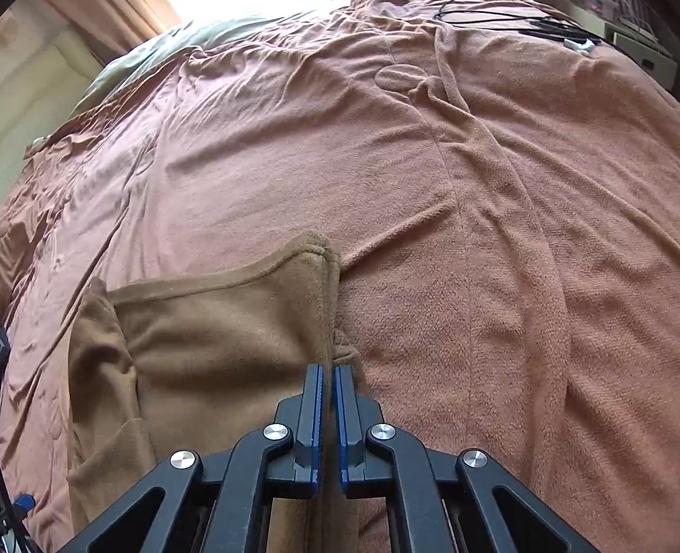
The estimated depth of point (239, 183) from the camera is 10.1in.
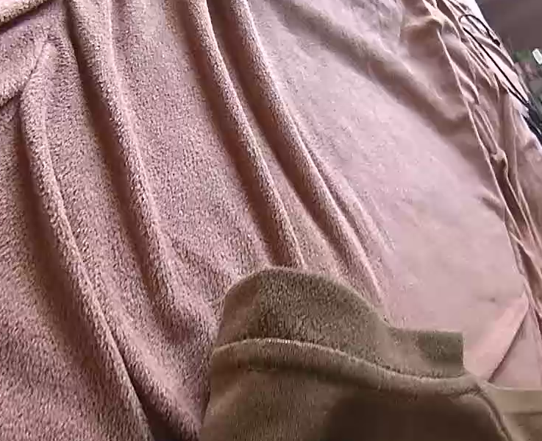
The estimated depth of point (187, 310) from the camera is 5.0in.
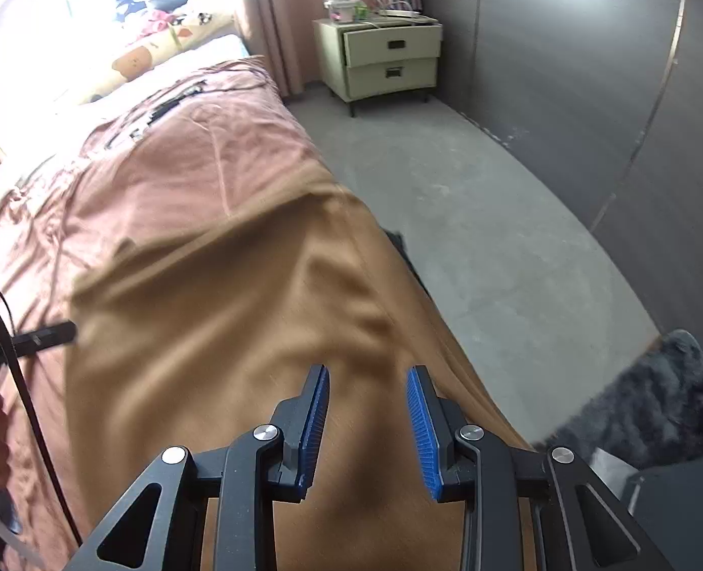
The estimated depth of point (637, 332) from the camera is 26.9in.
